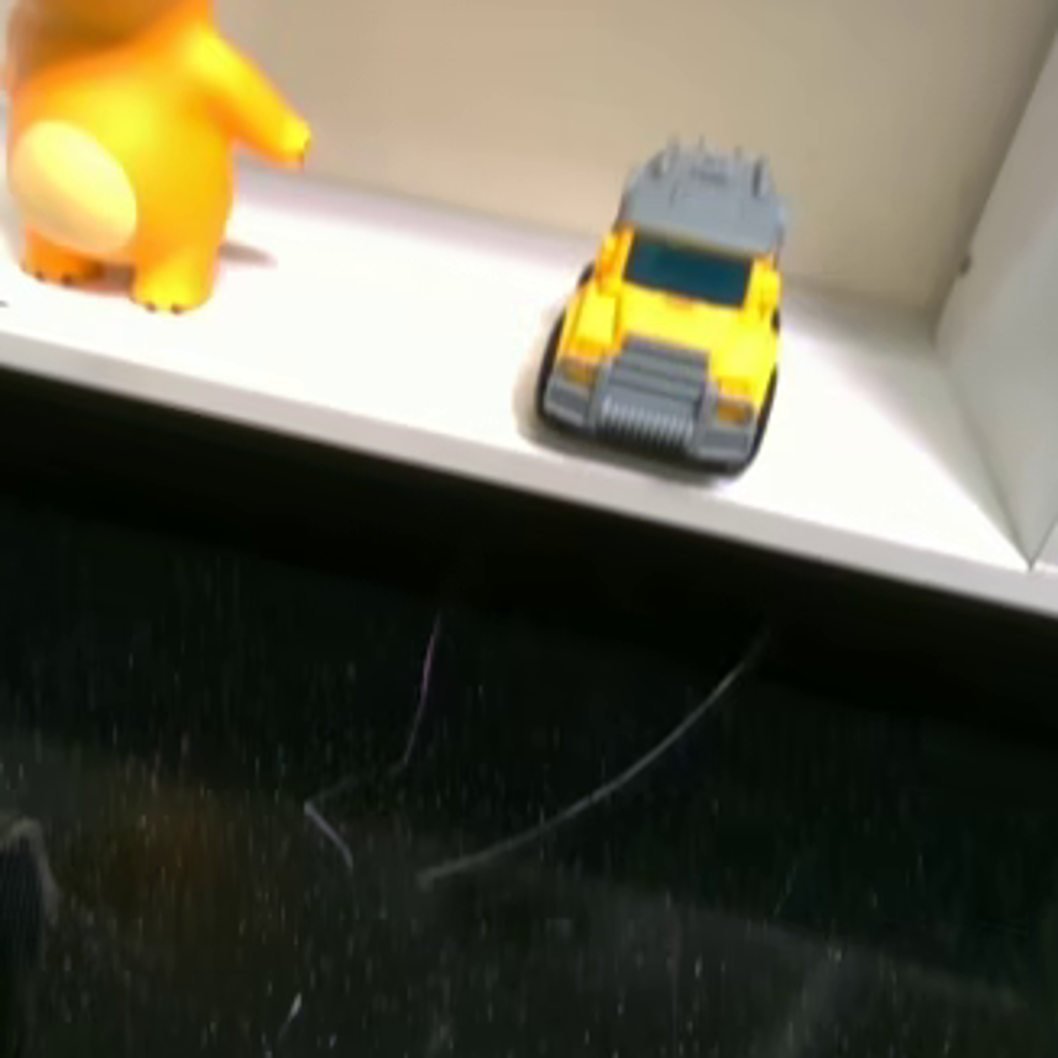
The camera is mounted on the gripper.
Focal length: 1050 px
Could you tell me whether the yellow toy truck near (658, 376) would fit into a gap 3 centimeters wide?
no
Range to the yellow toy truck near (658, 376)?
10.5 inches
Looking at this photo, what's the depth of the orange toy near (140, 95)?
11.2 inches
